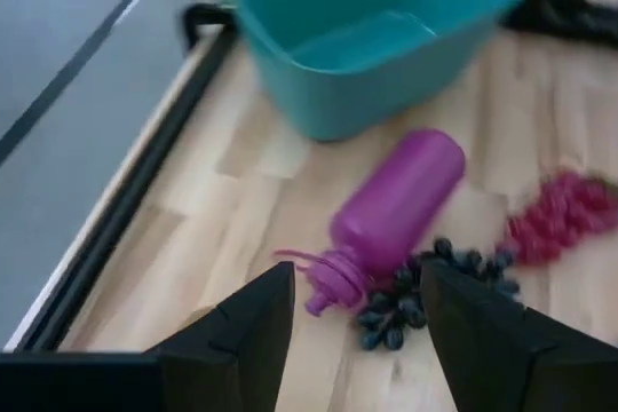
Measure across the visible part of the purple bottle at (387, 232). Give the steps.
Real span ≈ 7.0 cm
Edge pixels: (352, 195), (409, 256)
Span in the image = √((409 - 352)² + (256 - 195)²) = 83 px
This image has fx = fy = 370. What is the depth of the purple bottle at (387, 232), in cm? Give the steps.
Distance = focal length × real span / span in the image = 370 × 7.0 / 83 = 31.2 cm
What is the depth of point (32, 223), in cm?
129.0
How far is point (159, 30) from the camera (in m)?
1.745
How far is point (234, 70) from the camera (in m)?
0.461
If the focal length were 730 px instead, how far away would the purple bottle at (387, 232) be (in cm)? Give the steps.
Distance = focal length × real span / span in the image = 730 × 7.0 / 83 = 61.6 cm
